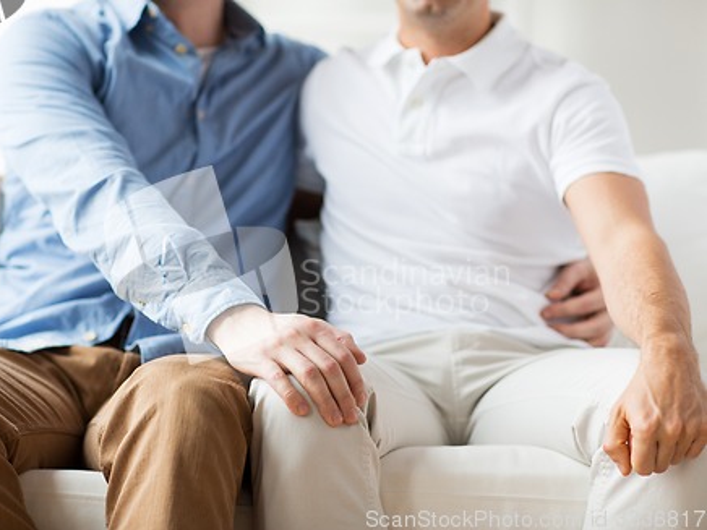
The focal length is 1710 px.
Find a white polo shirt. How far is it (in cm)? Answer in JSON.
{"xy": [453, 182], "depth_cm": 235.0}
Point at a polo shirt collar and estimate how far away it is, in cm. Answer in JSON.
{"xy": [469, 60], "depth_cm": 239.2}
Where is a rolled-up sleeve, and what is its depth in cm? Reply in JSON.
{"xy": [101, 180], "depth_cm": 214.6}
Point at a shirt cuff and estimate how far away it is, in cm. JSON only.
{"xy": [208, 305], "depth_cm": 202.5}
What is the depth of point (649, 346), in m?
1.963
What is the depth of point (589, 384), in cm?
206.1
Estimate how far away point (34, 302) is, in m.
2.297
